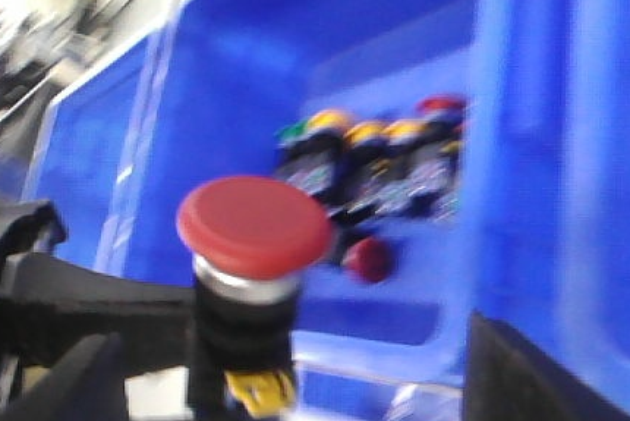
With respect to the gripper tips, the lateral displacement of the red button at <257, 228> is 9 mm to the left.
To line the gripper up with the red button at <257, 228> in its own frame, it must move 1 mm up.
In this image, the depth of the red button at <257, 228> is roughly 171 mm.
